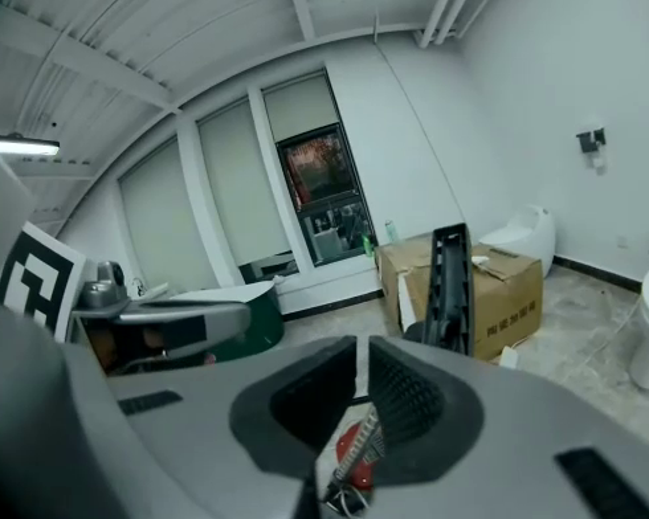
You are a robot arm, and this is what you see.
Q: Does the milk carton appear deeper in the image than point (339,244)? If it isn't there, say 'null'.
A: null
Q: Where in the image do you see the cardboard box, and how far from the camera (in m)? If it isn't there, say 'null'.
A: (496,291), 0.7 m
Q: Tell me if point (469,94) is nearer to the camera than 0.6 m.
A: no
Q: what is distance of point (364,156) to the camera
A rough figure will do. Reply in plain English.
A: I'd estimate 1.7 m.
